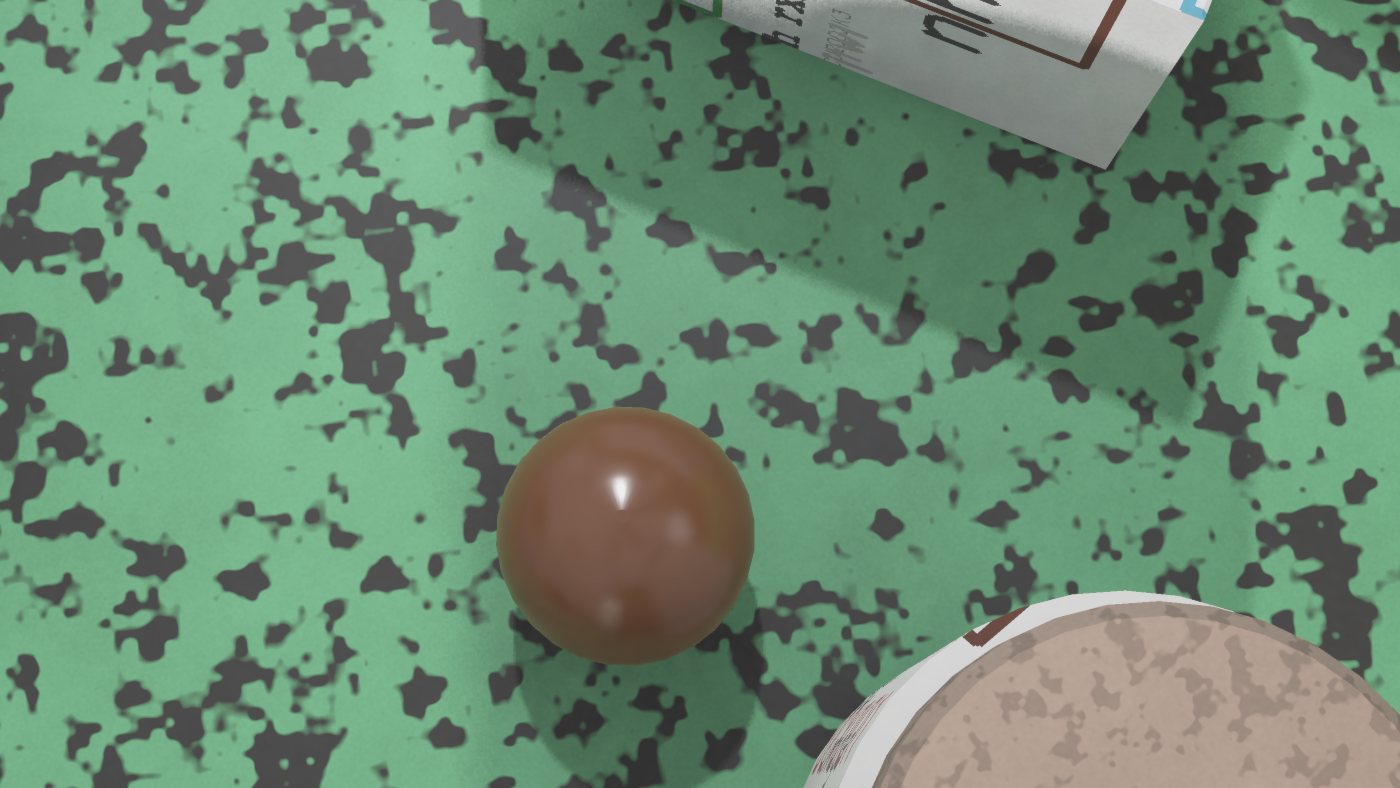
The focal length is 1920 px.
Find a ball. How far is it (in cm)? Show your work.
Position in the image: (625, 536)
Endpoints: (594, 660), (656, 411)
Size in the image = √((656 - 594)² + (660 - 411)²) = 257 px
Real size ≈ 4.1 cm
Distance from the camera = focal length · real size / size in the image = 1920 · 4.1 / 257 = 30.6 cm
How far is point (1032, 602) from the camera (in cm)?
33.8
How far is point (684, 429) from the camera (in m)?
0.31
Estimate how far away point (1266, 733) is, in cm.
22.8
